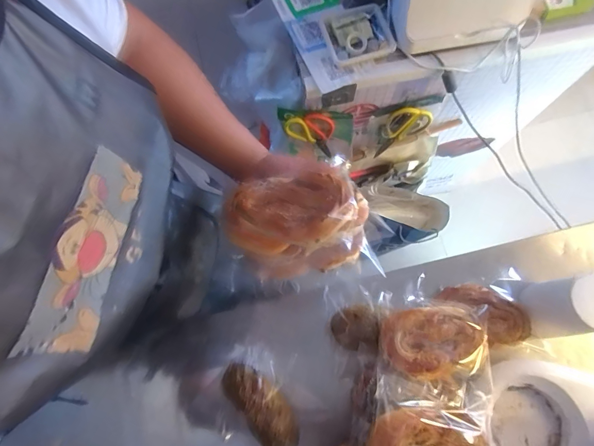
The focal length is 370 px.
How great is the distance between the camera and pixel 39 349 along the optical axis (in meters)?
0.28

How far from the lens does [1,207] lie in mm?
218

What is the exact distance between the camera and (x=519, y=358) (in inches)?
22.77

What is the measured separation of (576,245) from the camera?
25.33 inches

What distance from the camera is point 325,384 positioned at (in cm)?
61.7

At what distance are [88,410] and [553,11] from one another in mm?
1035

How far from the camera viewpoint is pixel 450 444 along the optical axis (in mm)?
474

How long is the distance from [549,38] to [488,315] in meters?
0.50

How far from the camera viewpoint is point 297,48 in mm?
693

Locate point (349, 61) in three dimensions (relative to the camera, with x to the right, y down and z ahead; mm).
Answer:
(93, -286, 662)

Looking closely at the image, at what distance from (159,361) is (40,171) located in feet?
1.54

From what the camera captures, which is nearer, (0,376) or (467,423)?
(0,376)

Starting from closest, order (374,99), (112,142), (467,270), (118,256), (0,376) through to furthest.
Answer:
(0,376) → (112,142) → (118,256) → (467,270) → (374,99)

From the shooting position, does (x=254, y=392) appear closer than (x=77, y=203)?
No

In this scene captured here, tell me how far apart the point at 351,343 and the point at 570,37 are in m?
0.66

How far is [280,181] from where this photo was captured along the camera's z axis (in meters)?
0.49

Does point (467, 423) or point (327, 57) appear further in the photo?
point (327, 57)

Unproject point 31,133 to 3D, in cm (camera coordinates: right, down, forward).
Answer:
(-16.2, -5.5, 22.8)

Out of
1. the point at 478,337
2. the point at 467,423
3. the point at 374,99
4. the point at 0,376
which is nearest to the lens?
the point at 0,376

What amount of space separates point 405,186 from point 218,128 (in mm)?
818

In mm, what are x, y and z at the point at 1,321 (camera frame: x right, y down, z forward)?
(-189, 63, 240)

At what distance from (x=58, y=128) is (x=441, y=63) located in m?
0.63

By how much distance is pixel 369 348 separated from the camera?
0.57 metres
